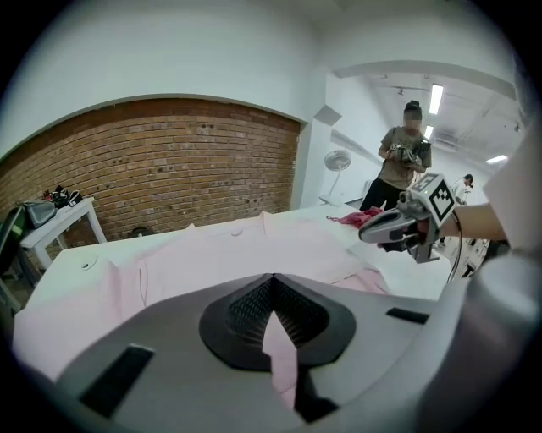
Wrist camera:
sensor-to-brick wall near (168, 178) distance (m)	0.902
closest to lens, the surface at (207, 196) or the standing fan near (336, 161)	standing fan near (336, 161)
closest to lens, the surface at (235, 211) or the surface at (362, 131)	surface at (235, 211)
